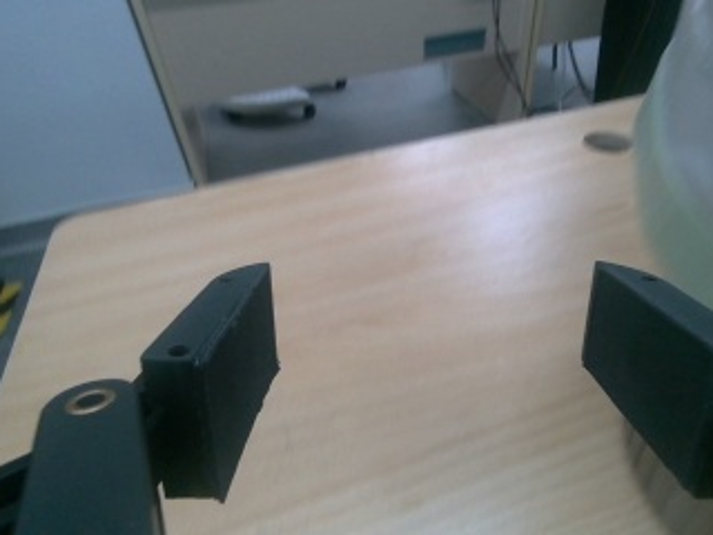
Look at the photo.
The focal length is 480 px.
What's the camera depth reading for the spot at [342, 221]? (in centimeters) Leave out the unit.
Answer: 42.1
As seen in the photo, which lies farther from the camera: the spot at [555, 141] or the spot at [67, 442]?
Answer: spot at [555, 141]
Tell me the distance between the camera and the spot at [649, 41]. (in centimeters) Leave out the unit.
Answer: 125.5
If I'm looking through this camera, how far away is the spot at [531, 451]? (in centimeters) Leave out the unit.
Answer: 24.8
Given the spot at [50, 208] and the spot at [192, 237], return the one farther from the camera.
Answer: spot at [50, 208]
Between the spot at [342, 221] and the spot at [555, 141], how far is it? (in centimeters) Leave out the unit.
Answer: 25.5
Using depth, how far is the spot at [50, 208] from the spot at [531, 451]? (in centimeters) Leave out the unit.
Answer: 159.9
